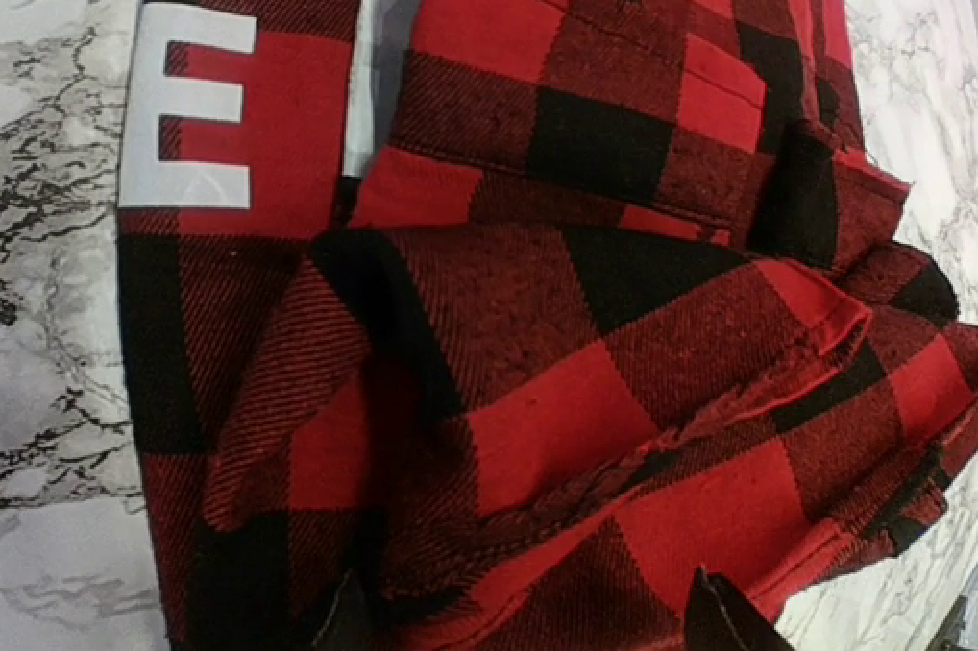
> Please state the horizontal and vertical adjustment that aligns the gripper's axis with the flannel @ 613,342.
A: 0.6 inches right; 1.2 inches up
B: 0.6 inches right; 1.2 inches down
A
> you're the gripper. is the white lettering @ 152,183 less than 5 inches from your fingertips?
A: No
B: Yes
B
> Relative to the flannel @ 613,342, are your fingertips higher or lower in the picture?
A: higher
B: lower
B
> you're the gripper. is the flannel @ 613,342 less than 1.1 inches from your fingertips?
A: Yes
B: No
B
